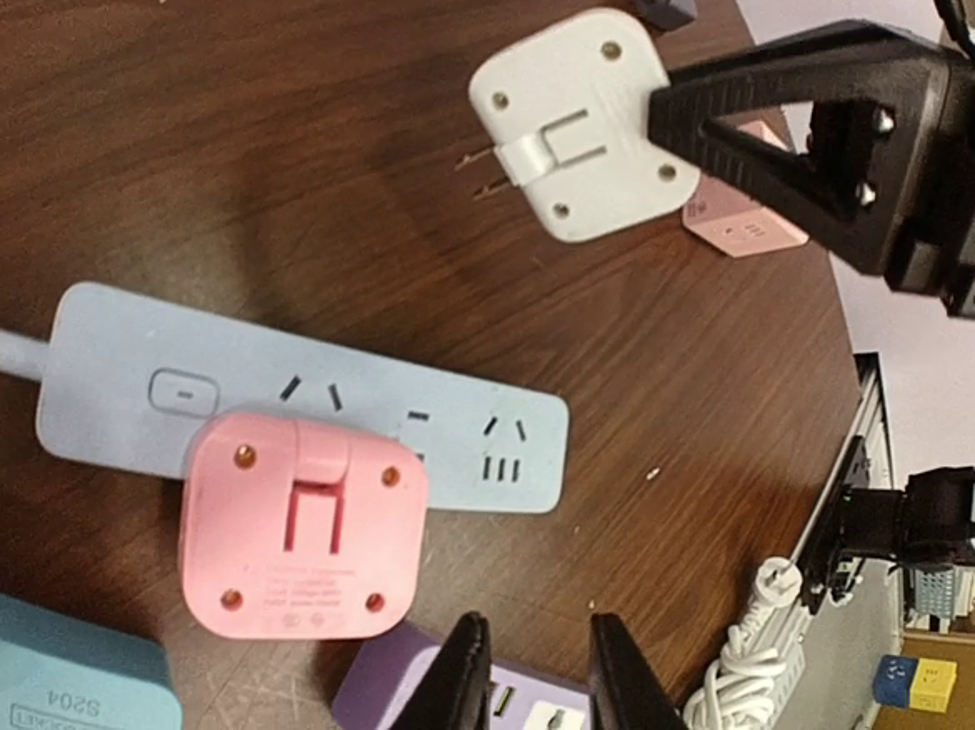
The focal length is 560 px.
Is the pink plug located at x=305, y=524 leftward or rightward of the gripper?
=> left
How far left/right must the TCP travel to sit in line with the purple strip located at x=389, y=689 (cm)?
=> left: 4.8 cm
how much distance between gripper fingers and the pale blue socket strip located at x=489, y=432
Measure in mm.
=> 98 mm
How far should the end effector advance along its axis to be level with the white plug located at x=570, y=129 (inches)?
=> 3.8 in
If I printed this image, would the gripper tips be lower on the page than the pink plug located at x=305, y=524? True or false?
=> true
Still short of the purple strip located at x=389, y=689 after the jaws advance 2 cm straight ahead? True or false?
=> true
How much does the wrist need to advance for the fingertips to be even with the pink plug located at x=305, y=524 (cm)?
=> 3.4 cm
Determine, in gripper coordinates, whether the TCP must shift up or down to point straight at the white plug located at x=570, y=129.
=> up
